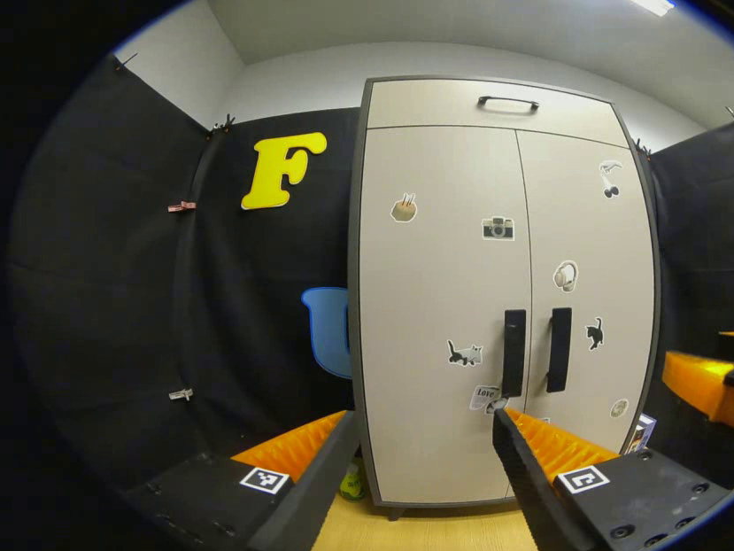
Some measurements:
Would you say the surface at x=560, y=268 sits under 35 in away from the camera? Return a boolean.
True

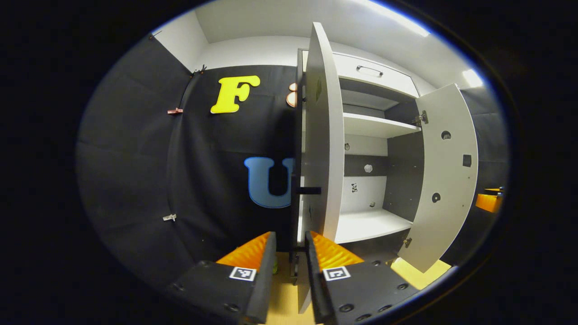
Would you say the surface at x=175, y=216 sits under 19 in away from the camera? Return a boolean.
False

